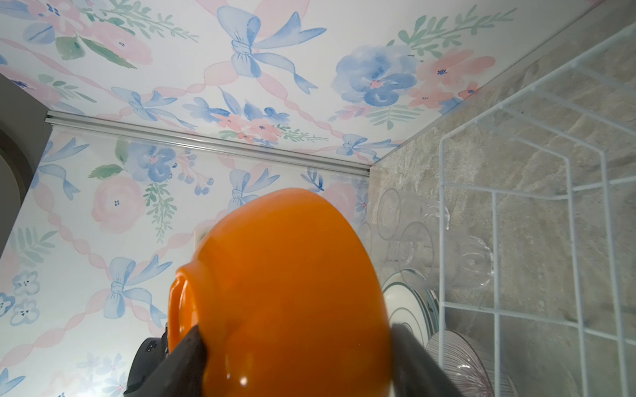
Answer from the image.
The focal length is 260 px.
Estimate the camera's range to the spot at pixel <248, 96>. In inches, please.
21.2
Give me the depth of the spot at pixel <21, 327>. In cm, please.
59.4
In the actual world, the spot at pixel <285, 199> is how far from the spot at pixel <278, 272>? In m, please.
0.032
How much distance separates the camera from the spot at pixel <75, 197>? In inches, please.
26.4
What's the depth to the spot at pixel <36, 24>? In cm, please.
39.4
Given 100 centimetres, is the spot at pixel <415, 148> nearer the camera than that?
Yes
